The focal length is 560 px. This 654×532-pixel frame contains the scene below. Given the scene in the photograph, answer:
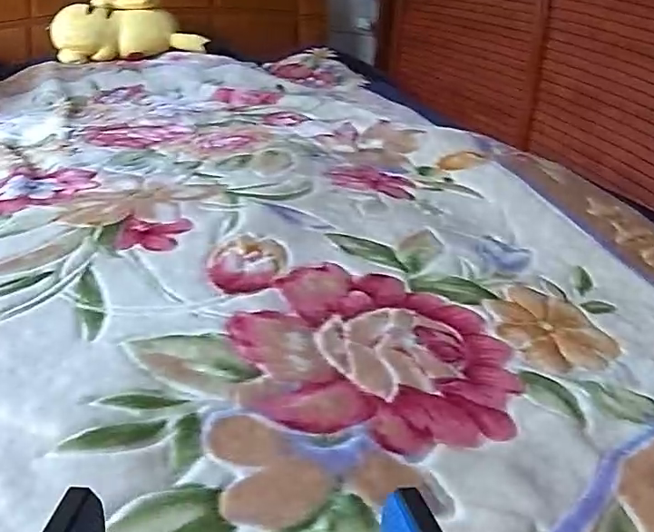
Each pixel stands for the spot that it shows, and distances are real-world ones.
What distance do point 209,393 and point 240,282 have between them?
0.547ft

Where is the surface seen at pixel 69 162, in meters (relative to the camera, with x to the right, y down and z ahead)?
(-0.411, -0.182, 0.835)

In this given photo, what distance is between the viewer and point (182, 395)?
1.286 ft

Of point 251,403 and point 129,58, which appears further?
point 129,58

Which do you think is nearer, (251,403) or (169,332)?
(251,403)

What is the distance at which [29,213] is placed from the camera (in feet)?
2.104

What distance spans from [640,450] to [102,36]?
158.4 cm

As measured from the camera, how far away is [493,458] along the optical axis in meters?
0.372

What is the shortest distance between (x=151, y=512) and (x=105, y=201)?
1.653 feet

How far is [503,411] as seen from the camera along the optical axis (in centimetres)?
42.3

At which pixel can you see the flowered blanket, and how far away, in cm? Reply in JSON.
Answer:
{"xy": [164, 315], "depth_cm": 48.1}

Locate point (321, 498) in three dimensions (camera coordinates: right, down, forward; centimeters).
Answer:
(-0.1, 14.1, 32.1)

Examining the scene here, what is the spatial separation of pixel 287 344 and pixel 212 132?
2.286ft

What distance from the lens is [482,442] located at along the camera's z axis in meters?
0.386

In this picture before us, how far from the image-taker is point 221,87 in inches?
53.34

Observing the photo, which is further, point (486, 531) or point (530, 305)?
point (530, 305)

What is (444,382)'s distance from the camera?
45.0 cm

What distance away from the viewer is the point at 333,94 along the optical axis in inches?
57.16
